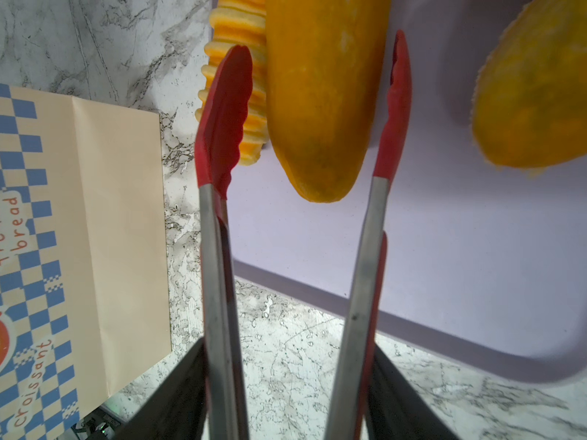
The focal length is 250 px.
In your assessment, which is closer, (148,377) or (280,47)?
(280,47)

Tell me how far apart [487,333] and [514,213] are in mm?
71

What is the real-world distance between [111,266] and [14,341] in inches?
3.05

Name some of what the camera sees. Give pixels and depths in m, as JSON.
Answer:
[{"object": "smooth orange loaf", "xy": [320, 95], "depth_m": 0.120}, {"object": "lilac plastic tray", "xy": [478, 267], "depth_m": 0.154}]

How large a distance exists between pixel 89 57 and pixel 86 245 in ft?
0.800

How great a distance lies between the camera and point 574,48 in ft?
0.284

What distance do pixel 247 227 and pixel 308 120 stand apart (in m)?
0.129

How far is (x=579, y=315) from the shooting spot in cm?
13.8

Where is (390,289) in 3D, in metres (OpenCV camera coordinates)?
(0.069, 0.046, 0.180)

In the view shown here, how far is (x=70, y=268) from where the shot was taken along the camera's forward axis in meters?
0.210

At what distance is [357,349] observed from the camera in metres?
0.070

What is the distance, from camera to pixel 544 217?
13.7 centimetres

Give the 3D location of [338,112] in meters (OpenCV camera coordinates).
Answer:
(0.022, -0.050, 0.122)

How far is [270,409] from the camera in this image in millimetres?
257

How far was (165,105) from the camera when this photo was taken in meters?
0.256

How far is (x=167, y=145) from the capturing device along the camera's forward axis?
26.4cm

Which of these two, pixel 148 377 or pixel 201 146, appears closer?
pixel 201 146

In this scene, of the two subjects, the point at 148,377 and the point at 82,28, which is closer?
the point at 82,28
